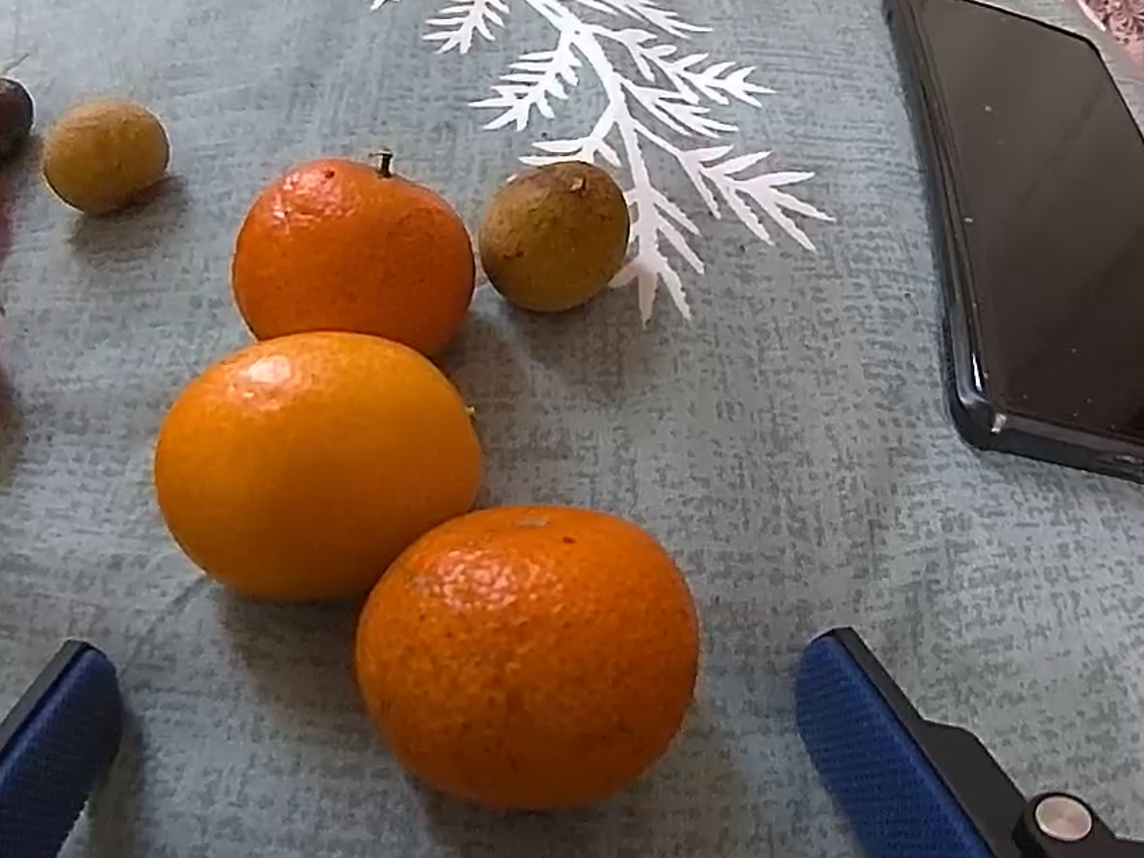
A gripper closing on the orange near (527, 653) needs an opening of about 3.9 centimeters.
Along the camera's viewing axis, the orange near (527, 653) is 8.2 centimeters out.
